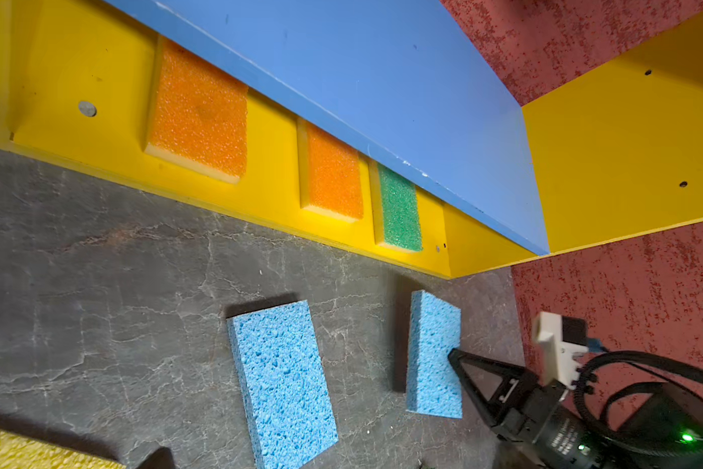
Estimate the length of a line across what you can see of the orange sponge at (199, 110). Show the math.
Physical size ≈ 7.1 cm
Opposite edges: (150, 104), (246, 116)
Size in pixels = √((246 − 150)² + (116 − 104)²) = 97 px
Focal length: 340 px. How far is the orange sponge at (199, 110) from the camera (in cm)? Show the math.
Depth = focal length × physical size / size in pixels = 340 × 7.1 / 97 = 24.9 cm
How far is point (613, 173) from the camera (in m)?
0.386
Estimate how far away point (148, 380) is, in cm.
22.2
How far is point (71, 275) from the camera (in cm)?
20.6
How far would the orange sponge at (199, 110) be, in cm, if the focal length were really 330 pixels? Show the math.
Depth = focal length × physical size / size in pixels = 330 × 7.1 / 97 = 24.2 cm
